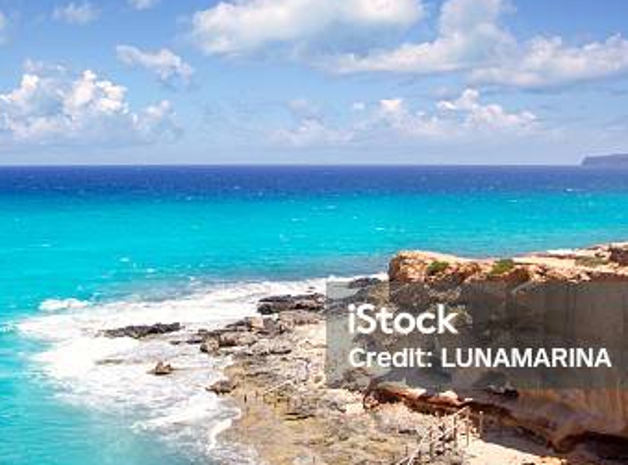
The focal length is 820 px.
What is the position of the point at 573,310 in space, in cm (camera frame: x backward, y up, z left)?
(-3350, -301, -999)

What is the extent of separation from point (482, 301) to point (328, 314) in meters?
19.7

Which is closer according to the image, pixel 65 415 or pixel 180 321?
pixel 65 415

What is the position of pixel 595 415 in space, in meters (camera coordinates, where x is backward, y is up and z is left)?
(-32.09, -6.76, -10.29)

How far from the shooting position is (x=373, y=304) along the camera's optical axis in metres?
49.6

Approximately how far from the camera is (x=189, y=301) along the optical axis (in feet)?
212

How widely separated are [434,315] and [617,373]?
11.5 m

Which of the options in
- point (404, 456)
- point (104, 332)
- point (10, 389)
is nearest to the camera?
point (404, 456)

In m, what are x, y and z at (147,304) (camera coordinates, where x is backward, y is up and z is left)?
(-63.10, -5.65, 12.95)

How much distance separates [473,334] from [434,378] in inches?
110

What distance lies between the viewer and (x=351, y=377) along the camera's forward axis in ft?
139

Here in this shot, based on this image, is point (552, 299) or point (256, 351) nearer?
point (552, 299)

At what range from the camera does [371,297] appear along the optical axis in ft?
171

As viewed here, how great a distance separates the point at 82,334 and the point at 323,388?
19.8 meters

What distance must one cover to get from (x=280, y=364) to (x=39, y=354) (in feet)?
49.3

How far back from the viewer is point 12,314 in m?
59.9

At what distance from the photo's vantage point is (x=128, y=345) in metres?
50.8

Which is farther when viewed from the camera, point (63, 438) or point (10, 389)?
point (10, 389)

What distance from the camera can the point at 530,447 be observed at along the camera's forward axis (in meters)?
33.3

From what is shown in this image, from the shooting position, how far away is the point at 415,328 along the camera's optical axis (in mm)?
42479

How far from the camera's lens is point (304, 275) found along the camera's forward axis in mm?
77122

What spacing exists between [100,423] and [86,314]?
2360 cm

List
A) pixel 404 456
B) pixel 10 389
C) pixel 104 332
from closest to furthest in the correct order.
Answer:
1. pixel 404 456
2. pixel 10 389
3. pixel 104 332
